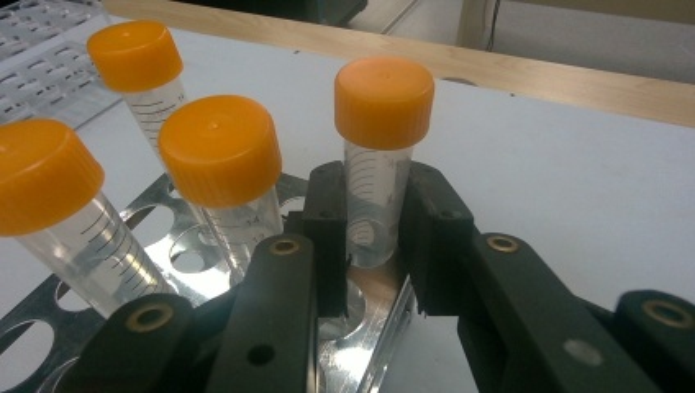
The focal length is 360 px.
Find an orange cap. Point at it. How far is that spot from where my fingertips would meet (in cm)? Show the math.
Where the fingertips would meet: pixel (375, 217), depth: about 11.2 cm
Orange cap: pixel (51, 172), depth: about 6.0 cm
Ahead = object depth - fingertip depth = 6.0 - 11.2 = -5.2 cm
Right of the fingertips: about -5.9 cm
Down from the fingertips: about -1.1 cm
Total distance = sqrt(ahead^2 + right^2 + down^2) = sqrt((-5.2)^2 + (-5.9)^2 + (-1.1)^2) = 7.9 cm
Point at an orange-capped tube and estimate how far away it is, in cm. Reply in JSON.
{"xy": [384, 85], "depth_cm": 6.4}
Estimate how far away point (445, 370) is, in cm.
15.5
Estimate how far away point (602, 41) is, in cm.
167.6
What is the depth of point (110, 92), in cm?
31.0
